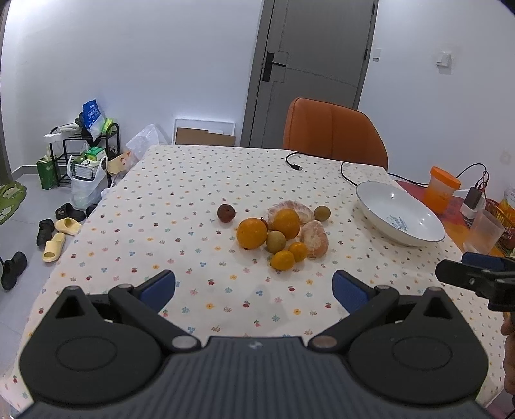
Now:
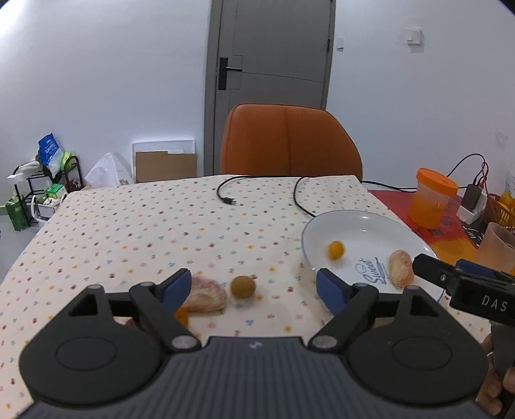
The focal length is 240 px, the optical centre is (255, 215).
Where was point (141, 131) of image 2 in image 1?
[185, 109]
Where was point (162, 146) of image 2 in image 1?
[203, 125]
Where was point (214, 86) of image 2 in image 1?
[259, 77]
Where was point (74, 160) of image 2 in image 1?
[115, 128]
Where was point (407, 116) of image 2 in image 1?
[429, 127]
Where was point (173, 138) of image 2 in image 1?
[214, 119]
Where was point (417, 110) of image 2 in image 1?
[438, 123]
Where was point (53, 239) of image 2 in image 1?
[153, 174]
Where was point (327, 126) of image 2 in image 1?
[364, 126]
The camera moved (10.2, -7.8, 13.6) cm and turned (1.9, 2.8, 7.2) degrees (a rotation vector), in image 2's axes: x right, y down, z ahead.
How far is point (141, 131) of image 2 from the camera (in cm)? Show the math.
In image 1: (185, 109)
Lens distortion: too large to triangulate
Estimated depth ≈ 143.8 cm
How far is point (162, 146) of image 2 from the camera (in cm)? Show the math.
In image 1: (203, 125)
Lens distortion: too large to triangulate
Estimated depth ≈ 150.4 cm
